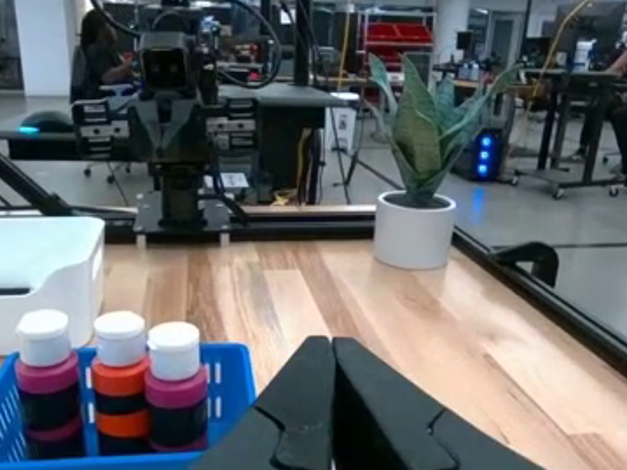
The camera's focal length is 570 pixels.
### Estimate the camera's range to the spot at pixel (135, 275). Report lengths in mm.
627 mm.

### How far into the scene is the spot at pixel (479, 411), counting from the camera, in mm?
421 mm.

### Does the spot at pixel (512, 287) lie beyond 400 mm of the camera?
Yes.

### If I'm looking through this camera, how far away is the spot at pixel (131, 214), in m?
0.77 m.

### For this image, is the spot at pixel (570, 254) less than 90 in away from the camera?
No.

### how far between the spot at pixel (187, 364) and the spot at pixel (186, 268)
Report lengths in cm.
38 cm.

